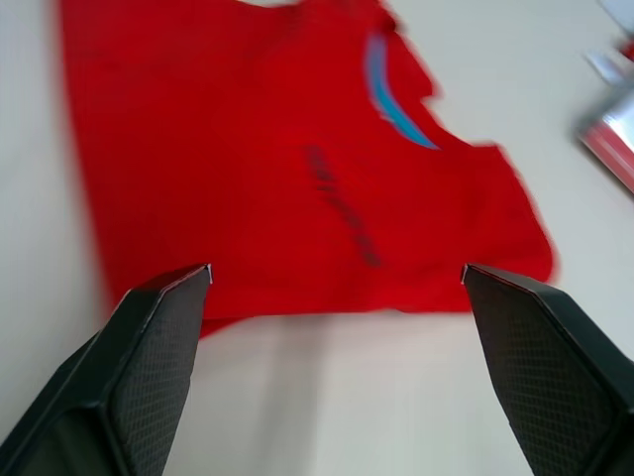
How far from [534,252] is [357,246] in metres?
0.100

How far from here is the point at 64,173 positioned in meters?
0.140

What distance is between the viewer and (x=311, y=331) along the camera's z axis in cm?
14.4

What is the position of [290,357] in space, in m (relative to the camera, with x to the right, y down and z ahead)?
(-0.009, 0.044, 0.138)

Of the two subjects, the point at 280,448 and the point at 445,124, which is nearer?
the point at 280,448

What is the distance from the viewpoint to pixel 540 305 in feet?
0.225

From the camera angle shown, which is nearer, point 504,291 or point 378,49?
point 504,291

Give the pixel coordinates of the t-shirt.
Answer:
(287, 169)

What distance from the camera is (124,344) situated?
0.059 metres

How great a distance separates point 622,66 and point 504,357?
409mm

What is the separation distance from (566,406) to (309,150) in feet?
0.474

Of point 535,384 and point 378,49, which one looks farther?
point 378,49

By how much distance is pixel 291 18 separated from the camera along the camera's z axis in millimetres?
228

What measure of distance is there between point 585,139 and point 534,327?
0.886 feet

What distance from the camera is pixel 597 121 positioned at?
0.284 metres

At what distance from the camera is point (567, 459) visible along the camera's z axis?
0.062 m

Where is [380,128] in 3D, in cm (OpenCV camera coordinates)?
(3.6, -5.8, 21.2)

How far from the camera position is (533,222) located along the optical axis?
0.672ft
